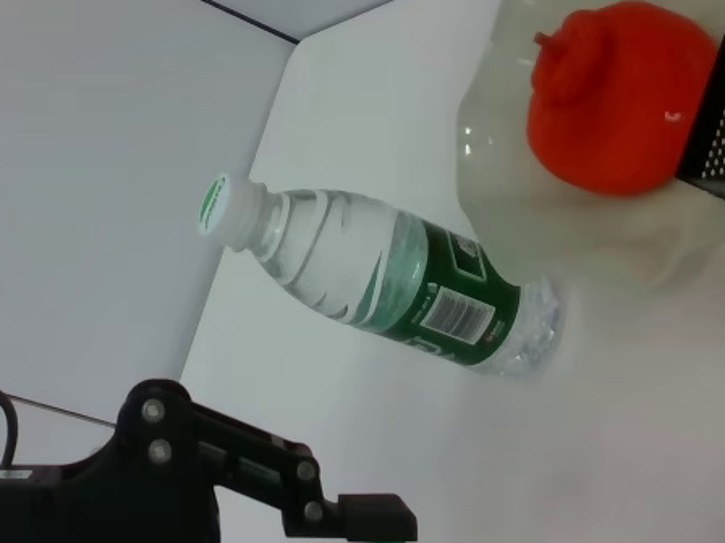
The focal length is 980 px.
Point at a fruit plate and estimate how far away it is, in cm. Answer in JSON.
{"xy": [492, 130], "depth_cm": 49.5}
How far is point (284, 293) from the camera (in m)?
0.771
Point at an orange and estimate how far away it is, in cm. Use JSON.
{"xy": [620, 101], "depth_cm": 42.3}
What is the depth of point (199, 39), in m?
0.929
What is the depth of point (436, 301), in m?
0.445
